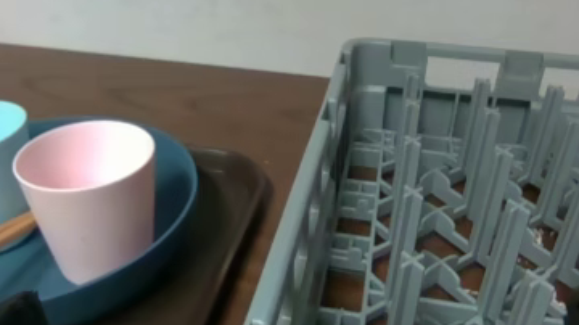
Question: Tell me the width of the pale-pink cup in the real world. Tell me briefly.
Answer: Best guess: 69 millimetres.

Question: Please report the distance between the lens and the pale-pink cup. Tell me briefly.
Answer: 324 millimetres, roughly.

